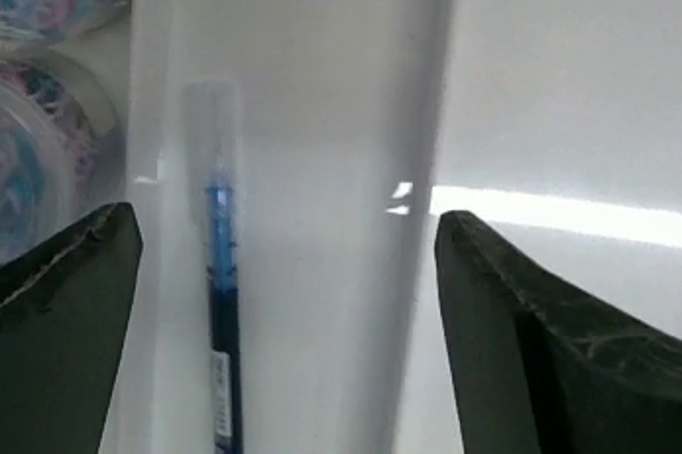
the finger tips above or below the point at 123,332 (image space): Above.
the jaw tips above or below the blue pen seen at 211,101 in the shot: Below.
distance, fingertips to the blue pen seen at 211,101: 9 cm.
